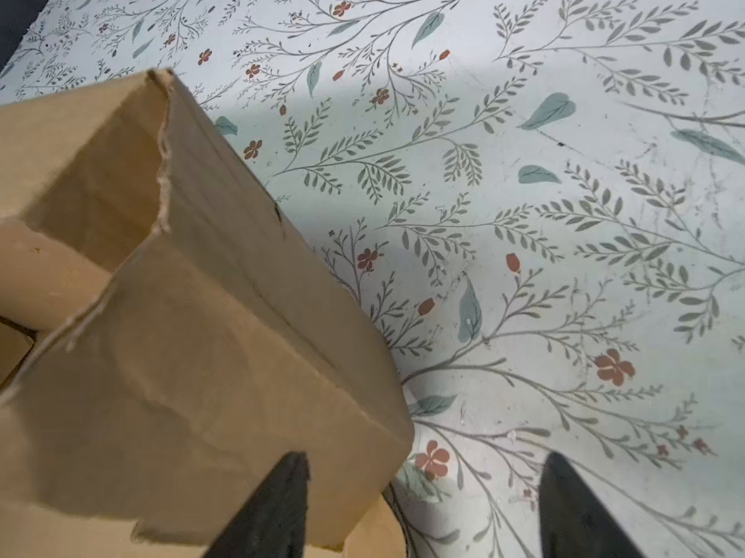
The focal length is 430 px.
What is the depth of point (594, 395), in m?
0.183
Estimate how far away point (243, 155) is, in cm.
32.6
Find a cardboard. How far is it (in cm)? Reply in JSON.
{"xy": [79, 206], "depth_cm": 9.0}
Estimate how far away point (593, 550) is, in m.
0.068
